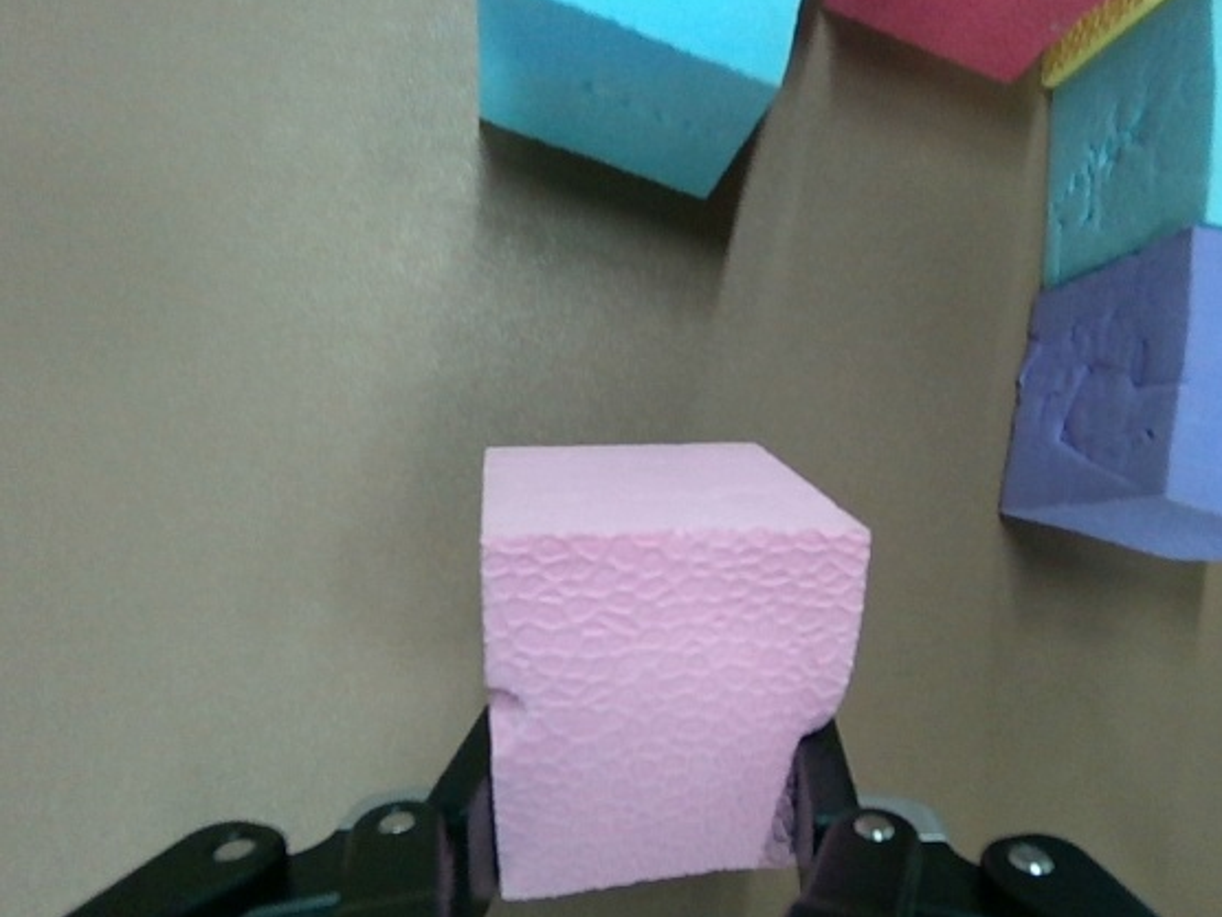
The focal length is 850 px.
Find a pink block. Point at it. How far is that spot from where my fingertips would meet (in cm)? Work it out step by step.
Where the fingertips would meet: at (656, 778), depth: about 16.4 cm
Pink block: at (675, 588), depth: about 12.3 cm
Ahead = object depth - fingertip depth = 12.3 - 16.4 = -4.1 cm
Right of the fingertips: about 0.5 cm
Down from the fingertips: about -4.3 cm
Distance = sqrt(ahead^2 + right^2 + down^2) = sqrt((-4.1)^2 + 0.5^2 + (-4.3)^2) = 6.0 cm
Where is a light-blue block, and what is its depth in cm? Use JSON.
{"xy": [631, 34], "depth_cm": 15.7}
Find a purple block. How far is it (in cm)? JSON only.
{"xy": [1209, 381], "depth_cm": 18.0}
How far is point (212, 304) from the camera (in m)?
0.186
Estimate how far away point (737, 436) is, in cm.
21.4
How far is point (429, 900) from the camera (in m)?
0.093
